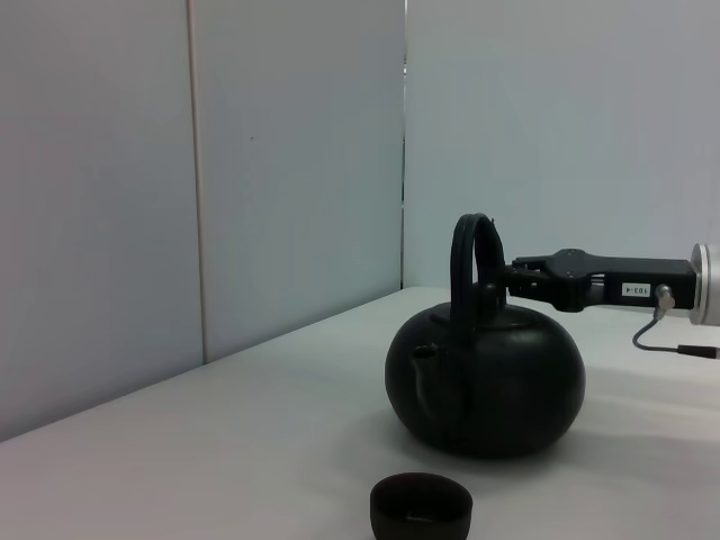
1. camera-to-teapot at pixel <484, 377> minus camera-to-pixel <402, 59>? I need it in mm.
-501 millimeters
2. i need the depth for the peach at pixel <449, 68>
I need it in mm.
Not in the image
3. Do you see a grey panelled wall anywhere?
Yes
